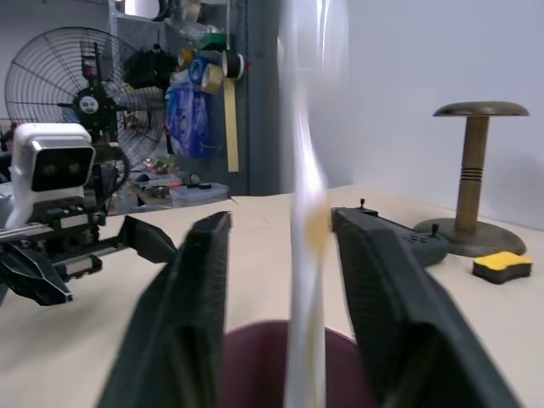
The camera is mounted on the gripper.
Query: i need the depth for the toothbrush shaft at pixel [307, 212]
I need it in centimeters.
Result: 9.8 centimeters or so.
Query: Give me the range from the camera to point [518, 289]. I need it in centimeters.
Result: 37.8 centimeters from the camera.
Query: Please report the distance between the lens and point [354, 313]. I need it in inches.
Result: About 3.1 inches.
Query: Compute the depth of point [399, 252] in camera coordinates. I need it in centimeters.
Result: It's roughly 6.7 centimeters from the lens.
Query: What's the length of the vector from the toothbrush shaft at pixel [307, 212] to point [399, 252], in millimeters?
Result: roughly 35 millimeters
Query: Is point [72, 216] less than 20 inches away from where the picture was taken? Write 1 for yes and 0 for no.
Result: 1
